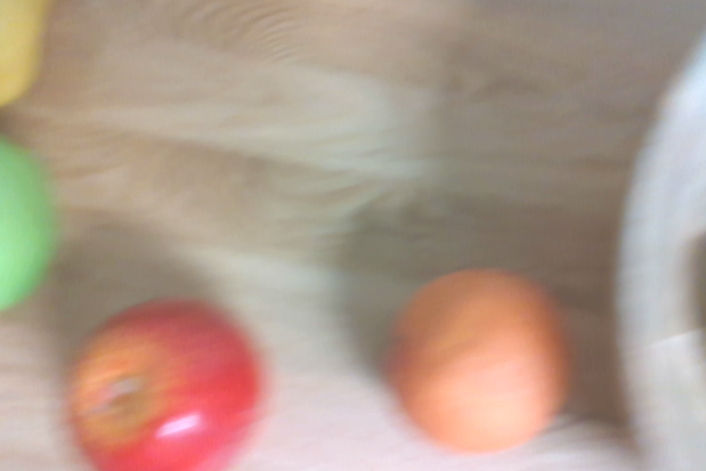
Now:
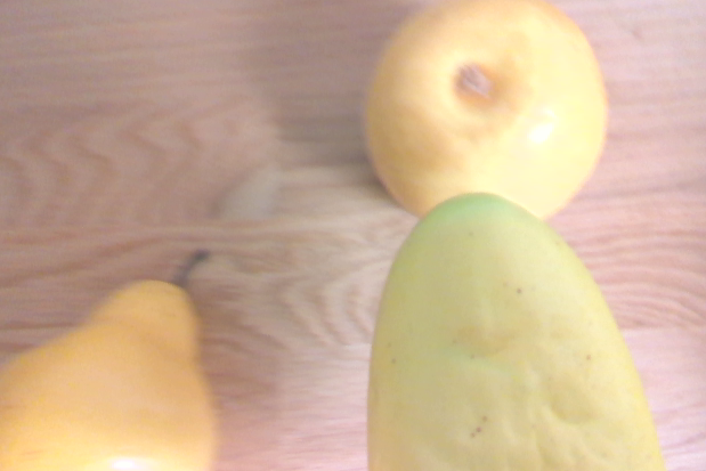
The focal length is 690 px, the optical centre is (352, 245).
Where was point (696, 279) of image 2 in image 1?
[399, 45]
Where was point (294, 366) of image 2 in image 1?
[102, 40]
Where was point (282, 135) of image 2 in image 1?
out of view
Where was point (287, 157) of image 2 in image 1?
out of view
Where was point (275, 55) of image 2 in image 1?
out of view
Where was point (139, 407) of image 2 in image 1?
out of view
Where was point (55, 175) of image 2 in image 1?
out of view
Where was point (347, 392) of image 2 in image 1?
[135, 65]
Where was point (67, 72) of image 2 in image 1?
out of view
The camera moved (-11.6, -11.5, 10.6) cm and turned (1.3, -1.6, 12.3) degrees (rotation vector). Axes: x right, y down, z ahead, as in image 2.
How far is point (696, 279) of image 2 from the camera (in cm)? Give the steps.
In image 1: (399, 45)
Lens distortion: small
Without the rotation = (399, 45) rotated by (-1.3, 1.6, -12.3) degrees = (376, 54)
Disparity in x = 376 - 696 = -320 px
Pixels from centre = 376 - 352 = 24 px
Depth = (focal length · move right - pixels from centre · move ahead) / disparity = (690 · (-11.6) - 24 · 10.6) / (-320) = (-8004 - 254.4) / (-320) = -8258.4 / (-320) = 25.8 cm
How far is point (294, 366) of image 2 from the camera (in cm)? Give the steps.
In image 1: (102, 40)
Lens distortion: small
Without the rotation = (102, 40) rotated by (-1.3, 1.6, -12.3) degrees = (89, 114)
Disparity in y = 114 - 366 = -252 px
Pixels from centre = 114 - 245 = -131 px
Depth = (focal length · move down - pixels from centre · move ahead) / disparity = (690 · (-11.5) - (-131) · 10.6) / (-252) = (-7935 - (-1388.6)) / (-252) = -6546.4 / (-252) = 26.0 cm
